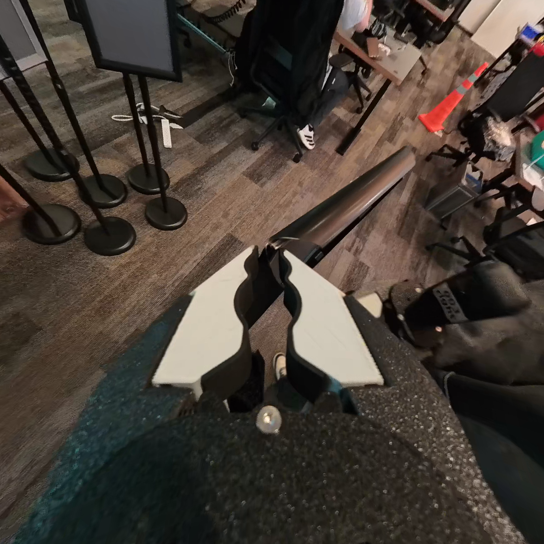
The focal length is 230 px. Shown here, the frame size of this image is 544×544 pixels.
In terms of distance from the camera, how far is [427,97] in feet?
11.29

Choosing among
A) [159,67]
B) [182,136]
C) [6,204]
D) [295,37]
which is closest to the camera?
[159,67]

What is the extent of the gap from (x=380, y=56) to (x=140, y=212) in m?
1.98

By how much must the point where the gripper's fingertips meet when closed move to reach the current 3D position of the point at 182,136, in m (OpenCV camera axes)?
(-0.688, -1.018, 1.592)

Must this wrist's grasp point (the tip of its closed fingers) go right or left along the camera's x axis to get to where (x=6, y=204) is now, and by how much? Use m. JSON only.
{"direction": "left", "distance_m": 1.313}

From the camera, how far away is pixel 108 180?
4.571 ft

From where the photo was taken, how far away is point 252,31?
1401 mm

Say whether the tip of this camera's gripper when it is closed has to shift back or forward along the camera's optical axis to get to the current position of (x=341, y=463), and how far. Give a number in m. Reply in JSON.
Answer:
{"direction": "back", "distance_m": 0.108}

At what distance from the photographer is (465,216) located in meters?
2.49

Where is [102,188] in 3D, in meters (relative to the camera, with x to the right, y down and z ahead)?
(-0.993, -0.490, 1.341)

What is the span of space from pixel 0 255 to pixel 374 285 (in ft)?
5.52

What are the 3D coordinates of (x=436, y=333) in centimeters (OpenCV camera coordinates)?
(17.3, 6.4, 24.0)

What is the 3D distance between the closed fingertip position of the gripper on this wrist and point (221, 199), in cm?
160.3

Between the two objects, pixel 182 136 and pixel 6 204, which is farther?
pixel 182 136

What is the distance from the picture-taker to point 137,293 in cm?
123.1

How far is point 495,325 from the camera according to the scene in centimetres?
29.4

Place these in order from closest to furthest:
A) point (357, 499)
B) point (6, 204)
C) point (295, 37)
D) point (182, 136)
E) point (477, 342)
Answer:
1. point (357, 499)
2. point (477, 342)
3. point (6, 204)
4. point (295, 37)
5. point (182, 136)

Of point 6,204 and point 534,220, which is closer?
point 6,204

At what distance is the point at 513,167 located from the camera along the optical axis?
72.85 inches

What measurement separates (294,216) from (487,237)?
142.6 cm

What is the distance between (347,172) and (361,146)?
0.51 m

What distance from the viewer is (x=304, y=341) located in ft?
0.25

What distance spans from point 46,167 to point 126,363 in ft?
6.12

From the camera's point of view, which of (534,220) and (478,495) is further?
(534,220)

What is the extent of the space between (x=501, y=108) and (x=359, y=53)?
70.93 inches

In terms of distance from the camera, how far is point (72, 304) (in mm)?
1125

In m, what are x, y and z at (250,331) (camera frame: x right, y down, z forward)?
(-0.128, 0.349, 1.331)
